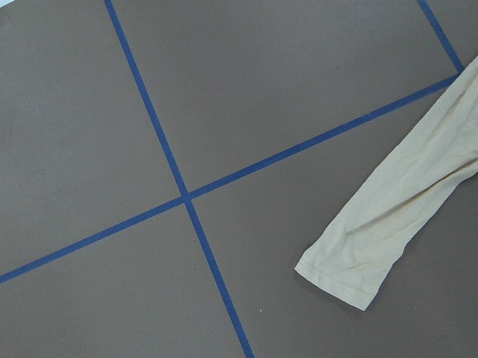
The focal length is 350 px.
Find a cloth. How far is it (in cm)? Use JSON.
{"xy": [351, 259], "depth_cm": 43.2}
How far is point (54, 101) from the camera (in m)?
0.51
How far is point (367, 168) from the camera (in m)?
0.45
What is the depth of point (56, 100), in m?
0.51
